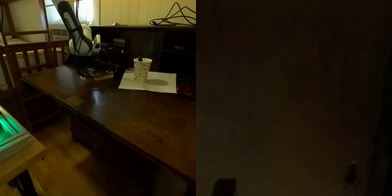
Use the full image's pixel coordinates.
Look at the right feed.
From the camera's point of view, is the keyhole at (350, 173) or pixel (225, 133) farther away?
pixel (225, 133)
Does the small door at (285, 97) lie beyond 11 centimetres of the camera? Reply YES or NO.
YES.
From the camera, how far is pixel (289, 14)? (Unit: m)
0.226
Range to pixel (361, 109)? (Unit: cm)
19.9
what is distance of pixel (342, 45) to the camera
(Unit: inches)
8.1
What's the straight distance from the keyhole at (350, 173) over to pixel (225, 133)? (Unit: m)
0.087
